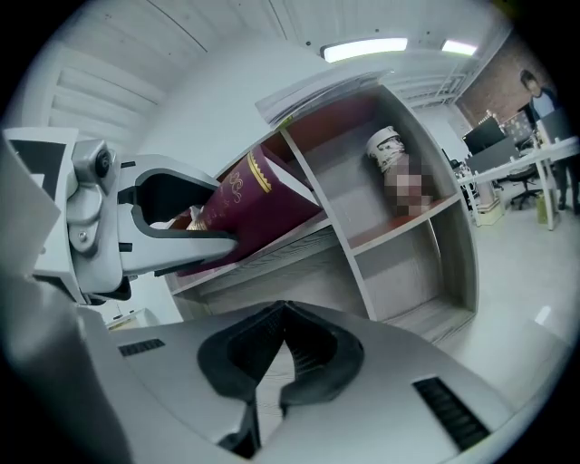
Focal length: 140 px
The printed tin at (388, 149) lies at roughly 0.220 metres from the camera.
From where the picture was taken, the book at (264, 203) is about 0.099 metres away.
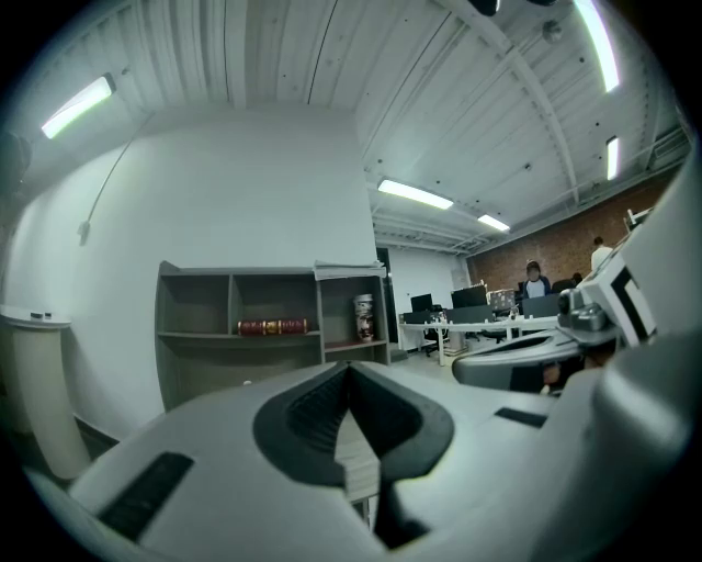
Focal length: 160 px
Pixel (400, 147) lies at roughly 1.546 metres from the camera.
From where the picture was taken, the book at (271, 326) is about 0.457 metres away.
